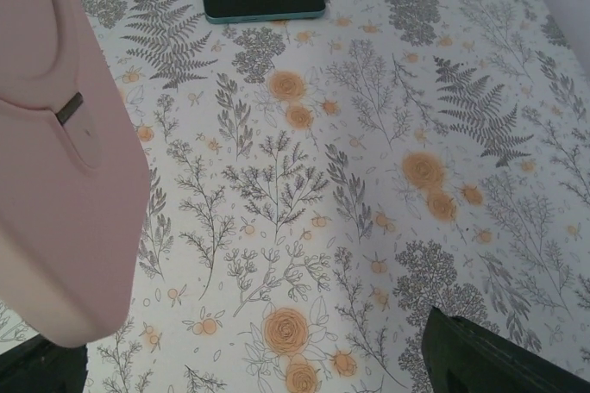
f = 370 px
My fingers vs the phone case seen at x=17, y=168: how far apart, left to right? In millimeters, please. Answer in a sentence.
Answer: Measured left/right from the fingertips, the phone case seen at x=17, y=168 sits 43 millimeters to the left.
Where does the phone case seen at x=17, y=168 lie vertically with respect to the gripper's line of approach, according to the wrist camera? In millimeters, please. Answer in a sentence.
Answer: In end-effector coordinates, the vertical delta from the gripper's pointing axis to the phone case seen at x=17, y=168 is 51 millimeters up.
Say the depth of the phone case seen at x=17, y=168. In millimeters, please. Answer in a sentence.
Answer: Looking through the camera, the phone case seen at x=17, y=168 is about 64 millimeters away.
